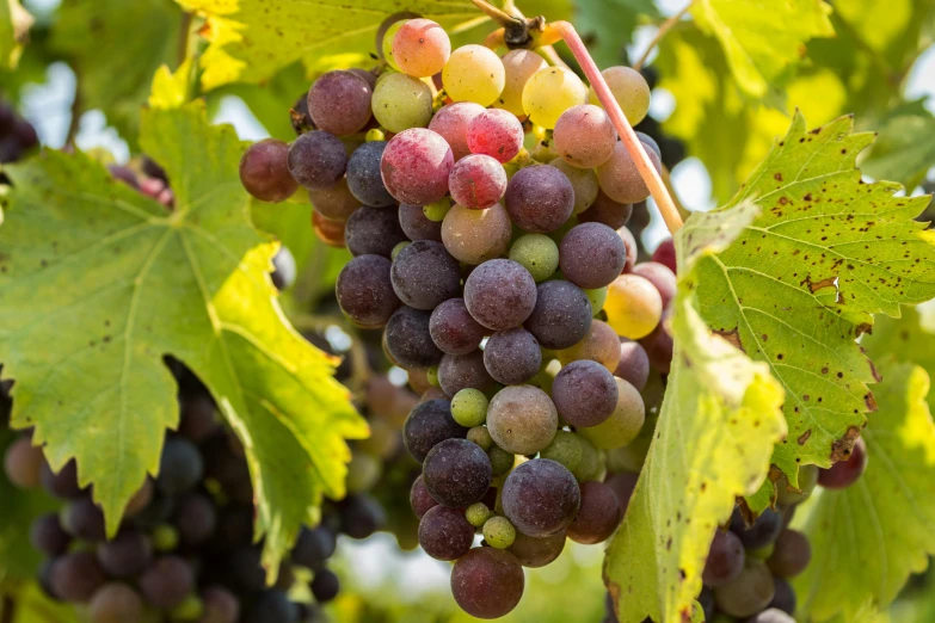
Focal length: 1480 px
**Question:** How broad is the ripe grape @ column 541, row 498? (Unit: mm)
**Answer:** Somewhere near 16 mm.

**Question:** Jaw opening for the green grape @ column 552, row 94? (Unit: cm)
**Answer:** I'd put it at 1.4 cm.

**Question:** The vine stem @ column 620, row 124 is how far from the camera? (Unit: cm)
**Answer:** 32.4 cm from the camera.

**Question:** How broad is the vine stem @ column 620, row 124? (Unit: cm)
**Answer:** Around 0.3 cm, I'd say.

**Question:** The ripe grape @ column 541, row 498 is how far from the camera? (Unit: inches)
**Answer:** The depth is 11.9 in.

